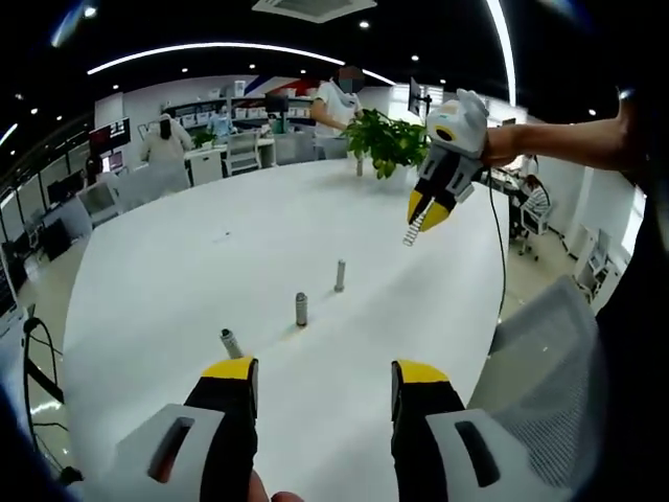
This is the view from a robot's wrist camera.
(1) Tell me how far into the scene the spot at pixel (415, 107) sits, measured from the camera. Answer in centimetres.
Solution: 167 cm
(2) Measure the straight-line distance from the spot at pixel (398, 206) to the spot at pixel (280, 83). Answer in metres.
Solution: 6.15 m
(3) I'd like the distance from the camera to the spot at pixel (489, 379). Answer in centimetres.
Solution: 24 cm
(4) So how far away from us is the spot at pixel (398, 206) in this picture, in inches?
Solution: 28 in
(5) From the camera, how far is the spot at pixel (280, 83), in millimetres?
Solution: 4449 mm
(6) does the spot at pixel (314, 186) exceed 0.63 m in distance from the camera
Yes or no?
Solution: Yes
